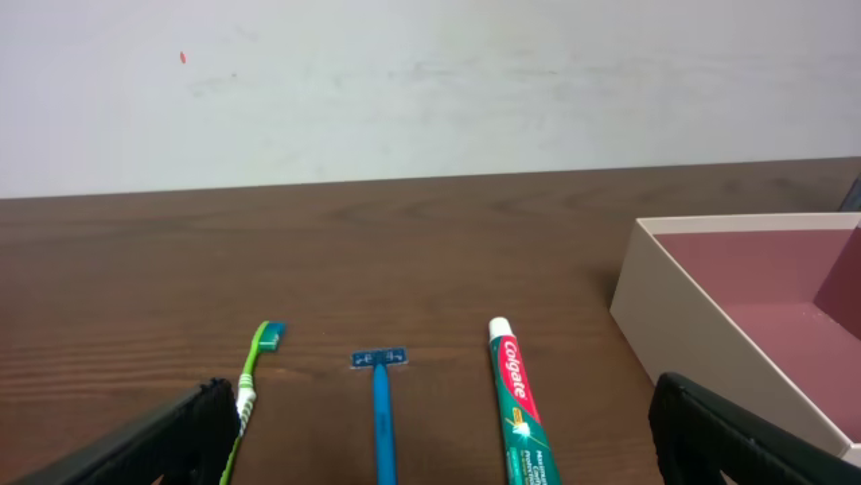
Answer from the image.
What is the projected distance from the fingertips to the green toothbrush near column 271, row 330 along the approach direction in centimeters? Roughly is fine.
approx. 21 centimeters

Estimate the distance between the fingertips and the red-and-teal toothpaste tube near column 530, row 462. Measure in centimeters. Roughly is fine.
approx. 19 centimeters

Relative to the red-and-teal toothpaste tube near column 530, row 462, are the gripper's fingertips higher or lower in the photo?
higher

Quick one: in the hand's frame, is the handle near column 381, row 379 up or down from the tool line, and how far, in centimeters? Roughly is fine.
down 14 centimeters

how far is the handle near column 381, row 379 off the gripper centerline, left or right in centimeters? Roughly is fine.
left 3 centimeters

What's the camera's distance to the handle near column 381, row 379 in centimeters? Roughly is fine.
approx. 29 centimeters

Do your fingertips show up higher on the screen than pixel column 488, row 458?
yes

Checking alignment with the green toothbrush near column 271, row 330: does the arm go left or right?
left

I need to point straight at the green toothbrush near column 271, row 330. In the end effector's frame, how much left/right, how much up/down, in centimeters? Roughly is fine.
left 13 centimeters; down 14 centimeters

